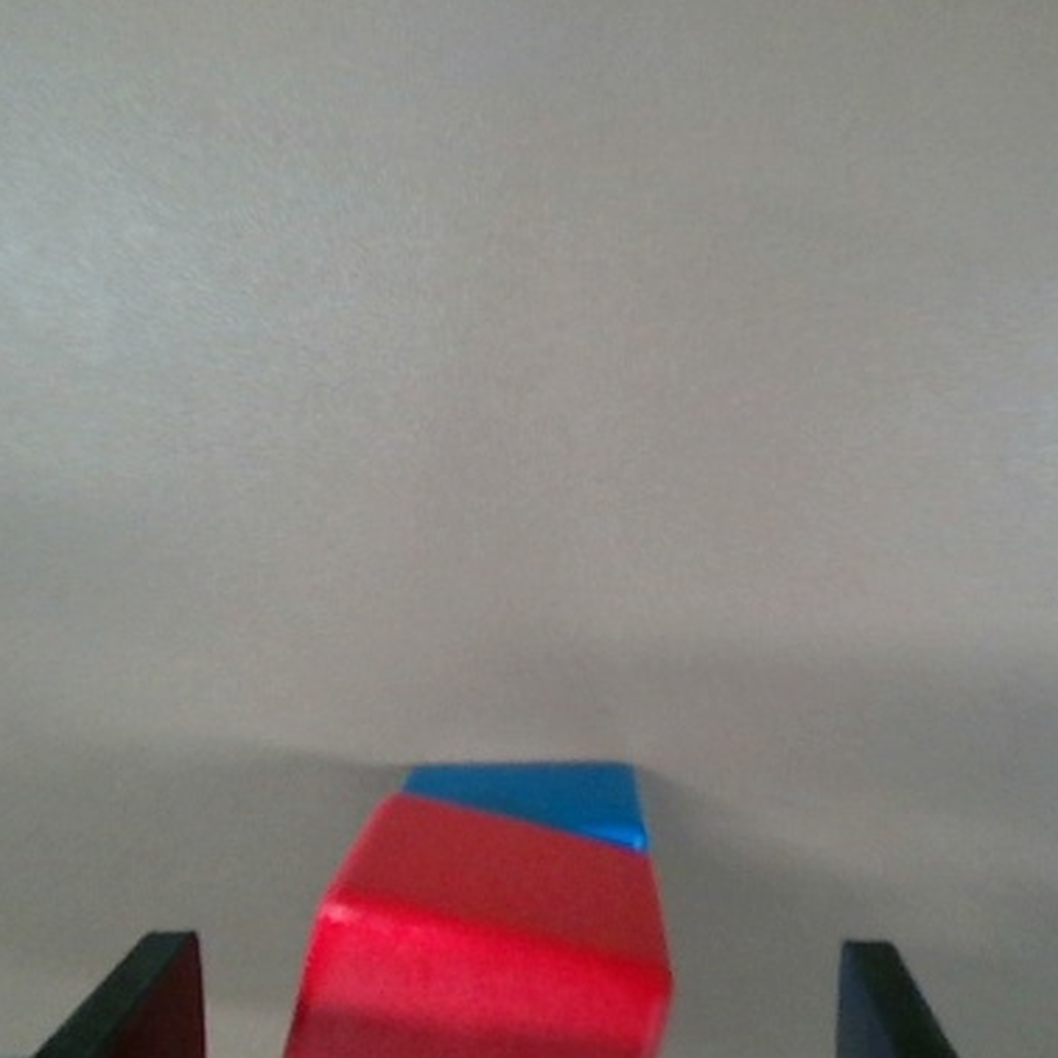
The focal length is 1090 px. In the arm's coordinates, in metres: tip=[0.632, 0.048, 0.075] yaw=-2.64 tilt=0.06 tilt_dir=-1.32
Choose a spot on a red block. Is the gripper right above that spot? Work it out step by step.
Red block: at (488, 975)
Going straight down, the gripper lands at: (532, 967)
Error right in the image: about -0.005 m
Error up in the image: about 0.007 m
Image right, in the arm's axes = (cos(yaw), sin(yaw)) = (cos(-2.64), sin(-2.64)) = (-0.877, -0.481)
Image up, in the arm's axes = (-sin(yaw), cos(yaw)) = (0.481, -0.877)
Move = error right * image right + error up * image up = -0.005 * (-0.877, -0.481) + 0.007 * (0.481, -0.877) = (0.008, -0.004) m
Goal = tip + move = (0.632, 0.048) + (0.008, -0.004) = (0.640, 0.044) m
Distance to move = sqrt(0.008^2 + (-0.004)^2) = 0.009 m
Lined up (within 0.02 m)? 0.009 < 0.02, so yes
